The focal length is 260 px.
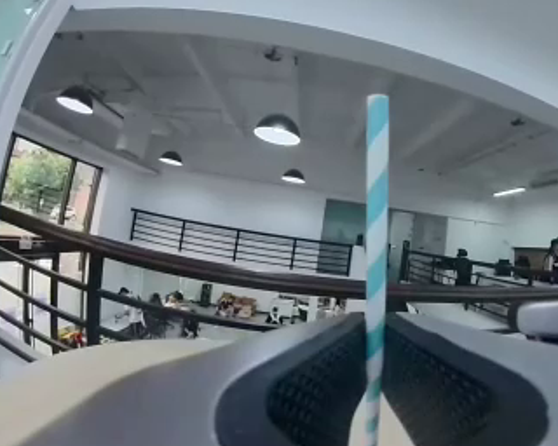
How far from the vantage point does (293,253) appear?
22.656ft

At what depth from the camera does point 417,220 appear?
18.933 feet

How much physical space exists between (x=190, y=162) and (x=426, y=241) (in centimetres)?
629.2

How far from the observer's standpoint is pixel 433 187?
18.097 ft

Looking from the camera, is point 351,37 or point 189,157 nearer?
point 351,37

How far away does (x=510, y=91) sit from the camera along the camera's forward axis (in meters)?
0.999

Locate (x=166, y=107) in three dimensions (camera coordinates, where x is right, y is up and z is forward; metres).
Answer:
(-2.631, 2.469, 5.747)

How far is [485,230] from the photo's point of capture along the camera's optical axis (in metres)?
5.021

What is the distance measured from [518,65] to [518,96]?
0.225 m

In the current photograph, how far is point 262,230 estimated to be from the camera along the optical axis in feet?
22.876

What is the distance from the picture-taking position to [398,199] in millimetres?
5769

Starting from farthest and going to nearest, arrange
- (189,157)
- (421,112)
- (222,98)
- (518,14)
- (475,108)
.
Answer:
(189,157), (222,98), (421,112), (475,108), (518,14)

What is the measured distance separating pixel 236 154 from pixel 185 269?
5.965 meters

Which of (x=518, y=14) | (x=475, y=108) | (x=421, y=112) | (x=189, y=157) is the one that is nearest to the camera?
(x=518, y=14)

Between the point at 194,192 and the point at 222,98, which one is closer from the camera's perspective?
the point at 222,98

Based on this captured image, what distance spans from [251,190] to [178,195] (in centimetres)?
198.8

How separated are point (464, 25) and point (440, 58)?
401mm

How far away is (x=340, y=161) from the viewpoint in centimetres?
634.0

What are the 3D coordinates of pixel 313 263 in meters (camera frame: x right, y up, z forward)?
(0.845, -1.071, 6.873)

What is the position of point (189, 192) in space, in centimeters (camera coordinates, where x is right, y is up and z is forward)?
(-237.6, 76.2, 719.9)

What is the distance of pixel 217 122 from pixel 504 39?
588.4cm

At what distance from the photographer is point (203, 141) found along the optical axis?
6.886 m

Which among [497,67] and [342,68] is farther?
[342,68]
